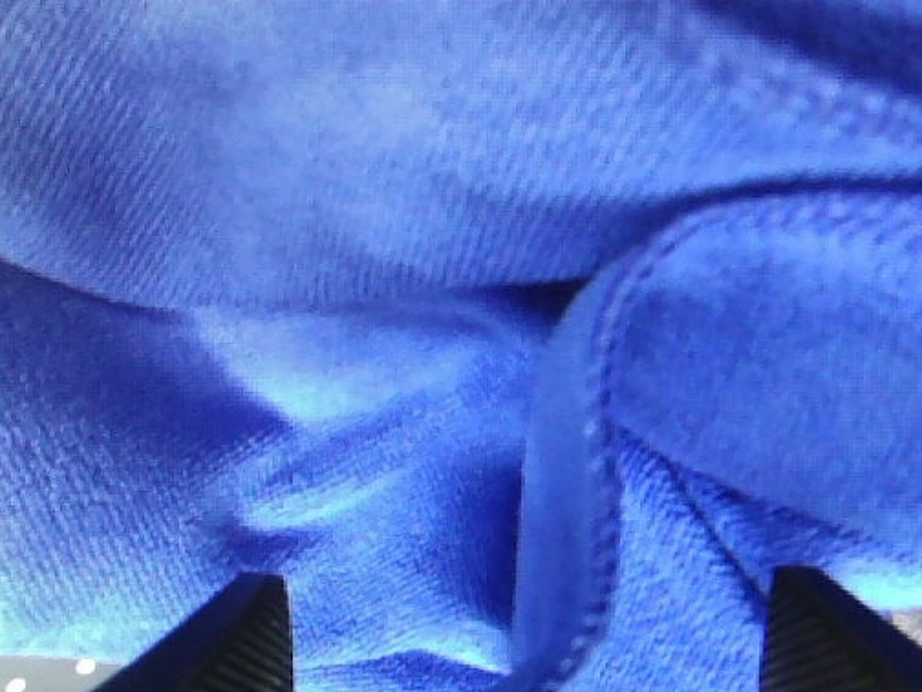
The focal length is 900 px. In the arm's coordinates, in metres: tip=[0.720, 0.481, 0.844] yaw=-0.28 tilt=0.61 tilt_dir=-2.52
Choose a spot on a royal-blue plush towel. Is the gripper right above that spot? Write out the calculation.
Royal-blue plush towel: at (493, 275)
Where the gripper would land: (522, 637)
Offset right in the picture: about -0.014 m
Offset up in the picture: about 0.042 m
Picture right, in the arm's axes = (cos(yaw), sin(yaw)) = (cos(-0.28), sin(-0.28)) = (0.961, -0.276)
Picture up, in the arm's axes = (-sin(yaw), cos(yaw)) = (0.276, 0.961)
Move = offset right * picture right + offset up * picture up = -0.014 * (0.961, -0.276) + 0.042 * (0.276, 0.961) = (-0.002, 0.044) m
New position = tip + move = (0.720, 0.481) + (-0.002, 0.044) = (0.718, 0.525) m
Distance to move = sqrt((-0.002)^2 + 0.044^2) = 0.044 m
Lined up (within 0.02 m)? 0.044 >= 0.02, so no
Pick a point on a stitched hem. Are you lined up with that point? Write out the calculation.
Stitched hem: at (564, 531)
Where the gripper would land: (522, 637)
Offset right in the picture: about 0.003 m
Offset up in the picture: about 0.025 m
Picture right, in the arm's axes = (cos(yaw), sin(yaw)) = (cos(-0.28), sin(-0.28)) = (0.961, -0.276)
Picture up, in the arm's axes = (-sin(yaw), cos(yaw)) = (0.276, 0.961)
Move = offset right * picture right + offset up * picture up = 0.003 * (0.961, -0.276) + 0.025 * (0.276, 0.961) = (0.010, 0.023) m
New position = tip + move = (0.720, 0.481) + (0.010, 0.023) = (0.730, 0.504) m
Distance to move = sqrt(0.010^2 + 0.023^2) = 0.025 m
Lined up (within 0.02 m)? 0.025 >= 0.02, so no
